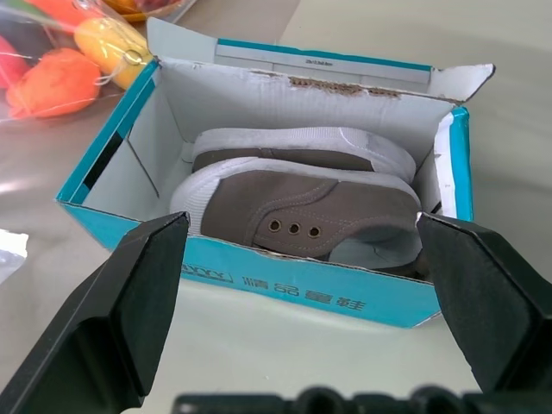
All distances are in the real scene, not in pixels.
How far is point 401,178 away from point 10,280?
0.291 m

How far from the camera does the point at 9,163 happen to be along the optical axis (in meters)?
0.309

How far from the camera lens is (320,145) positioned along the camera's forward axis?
21.6 centimetres

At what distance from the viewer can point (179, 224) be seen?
9.4cm

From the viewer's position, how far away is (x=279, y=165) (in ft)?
0.678

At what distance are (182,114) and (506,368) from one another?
0.825ft

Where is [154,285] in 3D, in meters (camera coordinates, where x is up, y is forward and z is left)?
(-0.017, 0.075, 0.027)

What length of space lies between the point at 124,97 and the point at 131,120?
0.014 meters

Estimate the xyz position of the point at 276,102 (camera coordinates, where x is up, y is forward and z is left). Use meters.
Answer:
(0.073, 0.234, -0.001)

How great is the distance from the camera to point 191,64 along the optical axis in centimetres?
22.8

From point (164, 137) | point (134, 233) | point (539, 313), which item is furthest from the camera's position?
point (164, 137)

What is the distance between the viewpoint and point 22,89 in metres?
0.284

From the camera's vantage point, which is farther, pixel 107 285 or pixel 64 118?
pixel 64 118

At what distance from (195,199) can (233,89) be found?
0.086 meters

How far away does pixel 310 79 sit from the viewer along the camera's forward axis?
0.718 feet

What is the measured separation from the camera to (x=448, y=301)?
86 millimetres

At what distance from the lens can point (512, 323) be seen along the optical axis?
64 mm

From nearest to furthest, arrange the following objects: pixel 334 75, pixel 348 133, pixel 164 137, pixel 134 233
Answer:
pixel 134 233, pixel 348 133, pixel 164 137, pixel 334 75

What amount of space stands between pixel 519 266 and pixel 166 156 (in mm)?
245

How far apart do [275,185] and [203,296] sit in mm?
97

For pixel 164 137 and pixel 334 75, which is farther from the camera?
pixel 334 75

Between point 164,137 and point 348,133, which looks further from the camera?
point 164,137

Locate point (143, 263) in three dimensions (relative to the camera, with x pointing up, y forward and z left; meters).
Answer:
(-0.012, 0.071, 0.028)
